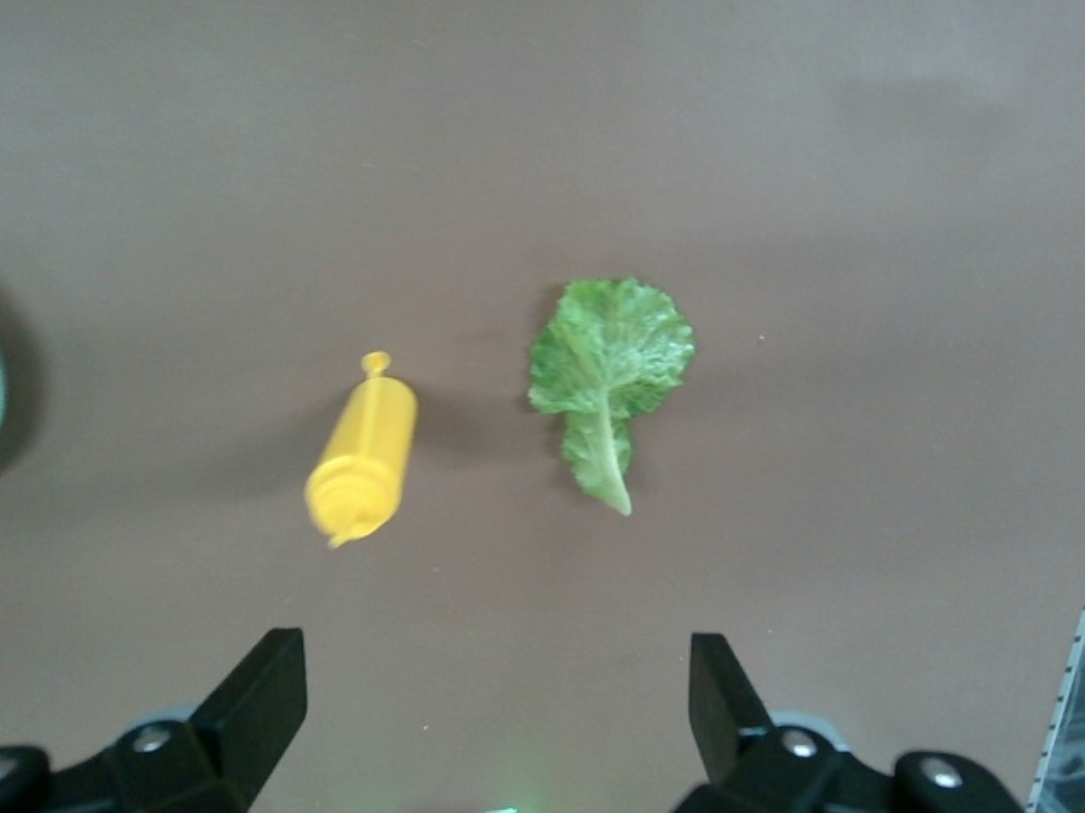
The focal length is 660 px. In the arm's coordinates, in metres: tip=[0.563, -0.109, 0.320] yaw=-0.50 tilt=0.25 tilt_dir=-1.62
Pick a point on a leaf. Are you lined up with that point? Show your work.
Leaf: at (607, 363)
Going straight down, the gripper lands at: (476, 341)
Gap right in the picture ≈ 0.091 m
Gap up in the picture ≈ -0.014 m
Picture right, in the arm's axes = (cos(yaw), sin(yaw)) = (cos(-0.50), sin(-0.50)) = (0.878, -0.479)
Picture up, in the arm's axes = (-sin(yaw), cos(yaw)) = (0.479, 0.878)
Move = gap right × picture right + gap up × picture up = 0.091 × (0.878, -0.479) + (-0.014) × (0.479, 0.878) = (0.073, -0.056) m
New position = tip + move = (0.563, -0.109) + (0.073, -0.056) = (0.636, -0.165) m
Length of the move = √(0.073² + (-0.056)²) = 0.092 m
Lined up (within 0.02 m)? 0.092 ≥ 0.02, so no
